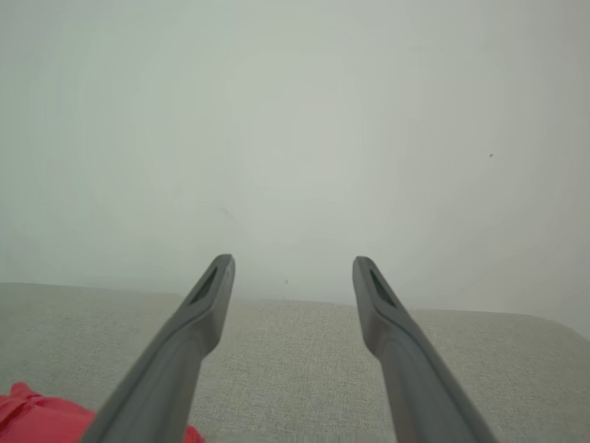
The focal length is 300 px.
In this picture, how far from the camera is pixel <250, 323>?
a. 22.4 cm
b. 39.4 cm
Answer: b
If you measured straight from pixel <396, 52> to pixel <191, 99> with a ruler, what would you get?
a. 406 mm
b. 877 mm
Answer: a
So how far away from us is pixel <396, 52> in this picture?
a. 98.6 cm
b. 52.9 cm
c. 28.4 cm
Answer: b
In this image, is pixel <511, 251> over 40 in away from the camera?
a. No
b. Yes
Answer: a
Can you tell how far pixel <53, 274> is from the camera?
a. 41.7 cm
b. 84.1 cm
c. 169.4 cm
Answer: b
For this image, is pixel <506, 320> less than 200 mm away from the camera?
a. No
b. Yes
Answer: a
